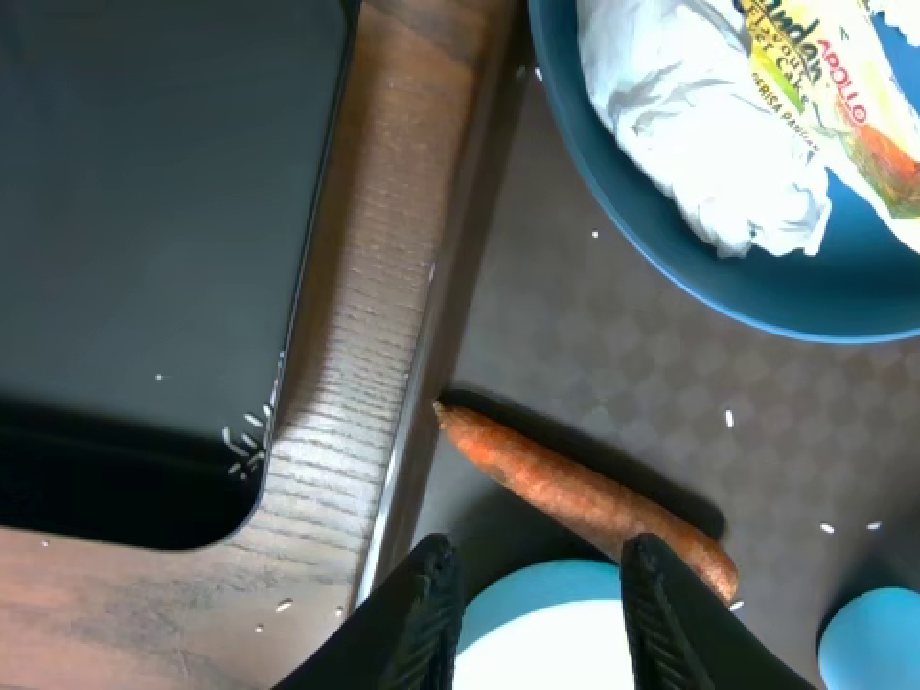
gap fingertips the brownish carrot at [597, 506]:
127 mm.
